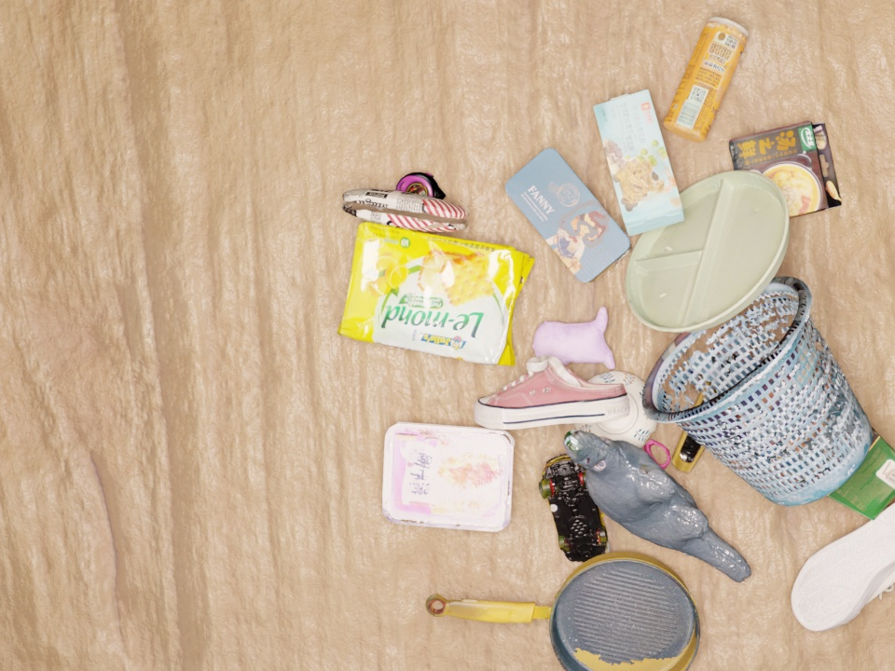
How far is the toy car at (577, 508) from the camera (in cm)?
113.9
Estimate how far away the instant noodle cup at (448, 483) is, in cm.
114.6
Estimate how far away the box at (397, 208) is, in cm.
109.4
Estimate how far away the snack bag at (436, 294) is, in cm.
112.9
